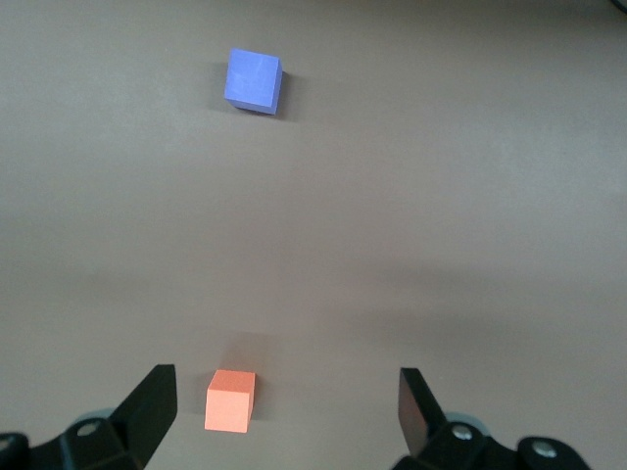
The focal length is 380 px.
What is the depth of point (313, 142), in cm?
53.3
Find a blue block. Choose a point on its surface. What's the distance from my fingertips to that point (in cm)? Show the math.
Where the fingertips would meet: pixel (291, 374), depth ≈ 16.4 cm
Blue block: pixel (253, 75), depth ≈ 46.2 cm
Ahead = object depth - fingertip depth = 46.2 - 16.4 = 29.8 cm
Right of the fingertips ≈ -6.6 cm
Down from the fingertips ≈ -25.6 cm
Total distance = √(ahead² + right² + down²) = √(29.8² + (-6.6)² + (-25.6)²) = 39.8 cm
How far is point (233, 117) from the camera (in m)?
0.526
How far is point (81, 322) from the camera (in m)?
0.568
